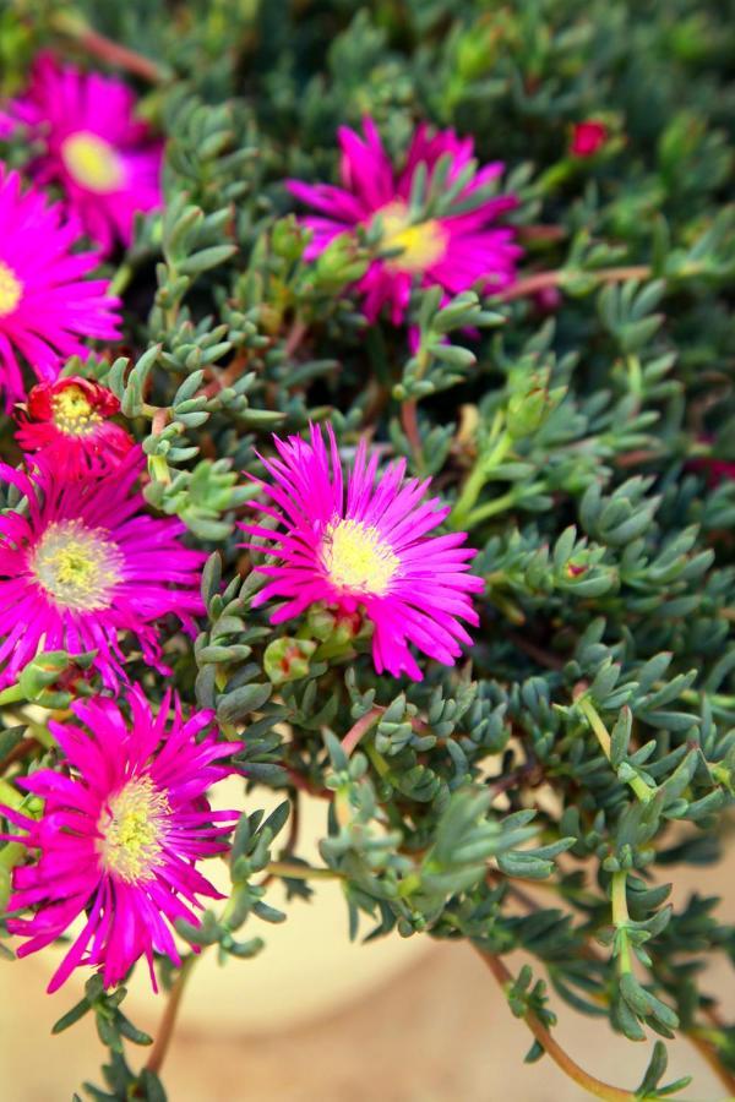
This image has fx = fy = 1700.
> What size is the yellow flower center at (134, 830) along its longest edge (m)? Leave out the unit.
0.016
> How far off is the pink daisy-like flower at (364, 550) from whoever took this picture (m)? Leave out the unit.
0.268
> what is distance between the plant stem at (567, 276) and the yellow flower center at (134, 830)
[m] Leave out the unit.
0.137
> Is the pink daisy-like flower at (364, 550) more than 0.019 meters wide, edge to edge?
yes
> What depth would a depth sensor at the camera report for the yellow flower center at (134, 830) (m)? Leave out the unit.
0.260
